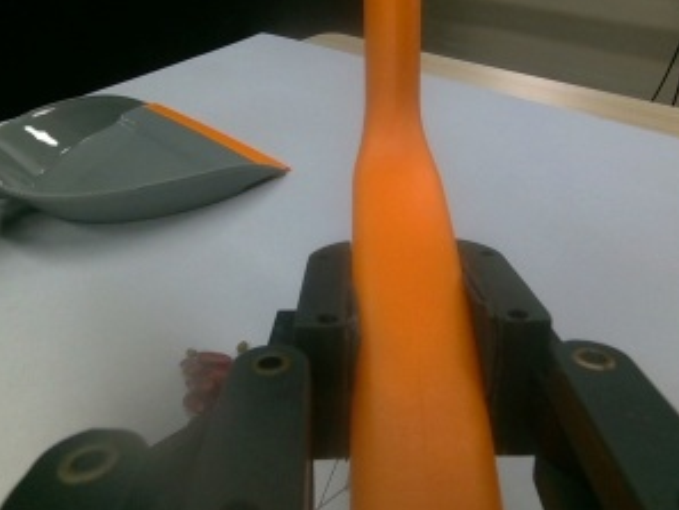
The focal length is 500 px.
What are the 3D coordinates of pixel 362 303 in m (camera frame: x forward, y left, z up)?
(0.092, -0.004, -0.009)

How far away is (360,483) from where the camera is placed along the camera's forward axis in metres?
0.071

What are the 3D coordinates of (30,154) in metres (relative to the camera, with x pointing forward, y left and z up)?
(0.338, 0.207, 0.068)

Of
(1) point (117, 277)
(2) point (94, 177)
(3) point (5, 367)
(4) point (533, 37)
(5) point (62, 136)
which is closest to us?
(3) point (5, 367)

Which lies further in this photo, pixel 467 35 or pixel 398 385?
pixel 467 35

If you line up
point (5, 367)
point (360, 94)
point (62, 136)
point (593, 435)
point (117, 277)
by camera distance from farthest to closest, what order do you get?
1. point (360, 94)
2. point (62, 136)
3. point (117, 277)
4. point (5, 367)
5. point (593, 435)

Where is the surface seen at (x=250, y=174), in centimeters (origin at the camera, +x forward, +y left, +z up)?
(30.7, 5.4, 4.9)

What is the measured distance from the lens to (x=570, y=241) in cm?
25.0

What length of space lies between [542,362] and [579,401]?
0.048 ft

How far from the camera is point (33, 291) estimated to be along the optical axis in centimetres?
25.5

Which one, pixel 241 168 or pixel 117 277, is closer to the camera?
pixel 117 277

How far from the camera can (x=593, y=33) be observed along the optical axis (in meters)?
1.251

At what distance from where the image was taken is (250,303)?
0.772ft

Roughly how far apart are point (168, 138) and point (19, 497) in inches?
13.71

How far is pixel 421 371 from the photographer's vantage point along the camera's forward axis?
0.080 metres

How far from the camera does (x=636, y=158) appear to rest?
1.001 feet

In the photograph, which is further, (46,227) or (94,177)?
(94,177)

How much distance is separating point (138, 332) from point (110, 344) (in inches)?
0.48

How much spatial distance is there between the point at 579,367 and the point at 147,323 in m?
0.204

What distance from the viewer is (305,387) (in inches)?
2.63

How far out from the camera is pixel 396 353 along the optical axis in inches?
3.25

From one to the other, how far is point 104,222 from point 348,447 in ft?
0.852

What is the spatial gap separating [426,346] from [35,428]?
6.95 inches
